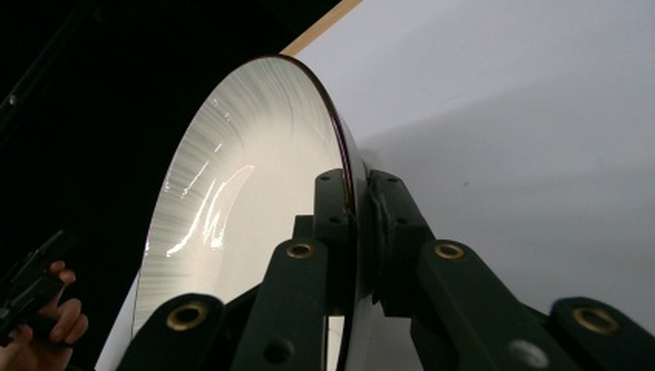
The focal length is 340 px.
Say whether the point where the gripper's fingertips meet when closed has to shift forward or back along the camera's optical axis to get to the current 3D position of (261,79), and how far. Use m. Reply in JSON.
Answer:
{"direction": "forward", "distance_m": 0.034}

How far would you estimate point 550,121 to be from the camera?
0.168 m

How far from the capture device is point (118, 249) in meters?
1.221

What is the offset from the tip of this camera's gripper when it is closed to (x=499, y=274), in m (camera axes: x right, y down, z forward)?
(0.069, 0.034, 0.038)

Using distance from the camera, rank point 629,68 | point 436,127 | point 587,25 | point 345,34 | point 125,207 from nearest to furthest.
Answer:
point 629,68 → point 587,25 → point 436,127 → point 345,34 → point 125,207

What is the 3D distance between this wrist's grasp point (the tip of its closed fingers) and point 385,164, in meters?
0.140

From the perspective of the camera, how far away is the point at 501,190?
0.170m

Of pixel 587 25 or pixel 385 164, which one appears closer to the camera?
pixel 587 25

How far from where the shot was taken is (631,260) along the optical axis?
12.2 centimetres

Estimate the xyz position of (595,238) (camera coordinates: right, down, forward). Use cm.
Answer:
(10.6, 2.1, 13.2)

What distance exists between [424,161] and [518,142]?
0.058 m

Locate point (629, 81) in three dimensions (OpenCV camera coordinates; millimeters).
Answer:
(136, -47, 150)

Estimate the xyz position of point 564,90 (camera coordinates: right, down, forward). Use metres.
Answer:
(0.121, -0.048, 0.170)

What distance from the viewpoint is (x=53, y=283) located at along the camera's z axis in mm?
351

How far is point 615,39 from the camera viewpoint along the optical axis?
6.39 inches

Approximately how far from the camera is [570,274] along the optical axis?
5.17 inches

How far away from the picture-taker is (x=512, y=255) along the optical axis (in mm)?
150

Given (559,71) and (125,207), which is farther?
(125,207)

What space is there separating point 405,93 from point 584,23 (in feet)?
0.386

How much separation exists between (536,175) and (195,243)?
183 millimetres

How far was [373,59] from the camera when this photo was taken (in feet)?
1.078

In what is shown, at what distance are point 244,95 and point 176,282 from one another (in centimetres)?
11.4

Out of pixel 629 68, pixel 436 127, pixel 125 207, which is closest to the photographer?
pixel 629 68

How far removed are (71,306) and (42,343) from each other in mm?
47

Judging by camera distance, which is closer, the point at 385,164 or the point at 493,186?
the point at 493,186

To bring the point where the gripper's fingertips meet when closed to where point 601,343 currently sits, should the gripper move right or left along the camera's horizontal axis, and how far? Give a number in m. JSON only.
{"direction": "right", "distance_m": 0.031}

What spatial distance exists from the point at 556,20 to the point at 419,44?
10.9 cm
